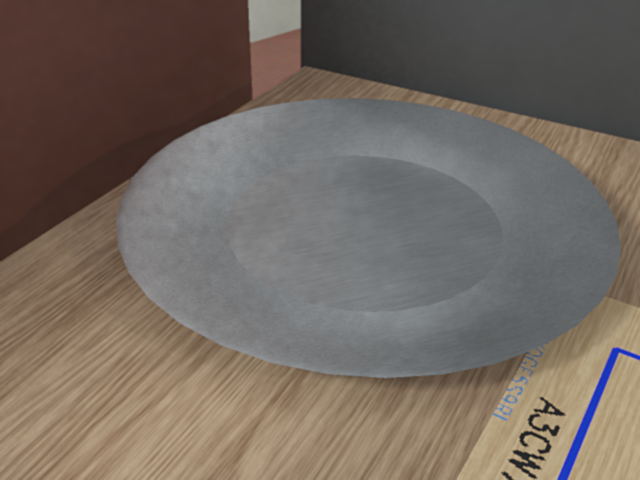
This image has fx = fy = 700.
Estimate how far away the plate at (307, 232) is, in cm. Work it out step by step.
Real size ≈ 24.6 cm
Endpoints: (116, 220), (619, 254)
Size in the image = √((619 − 116)² + (254 − 220)²) = 504 px
Distance = focal length × real size / size in the image = 700 × 24.6 / 504 = 34.2 cm
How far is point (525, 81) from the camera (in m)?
0.50
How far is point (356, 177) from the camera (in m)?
0.42
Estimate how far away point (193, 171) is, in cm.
40.5
